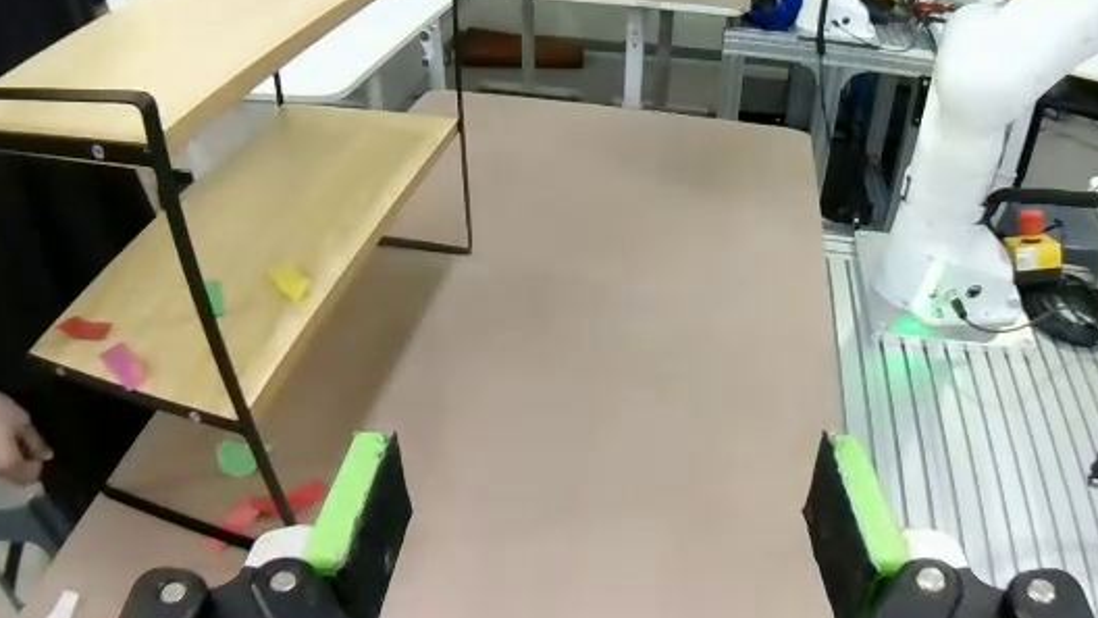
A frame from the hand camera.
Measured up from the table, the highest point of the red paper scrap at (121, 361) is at 6.4 inches.
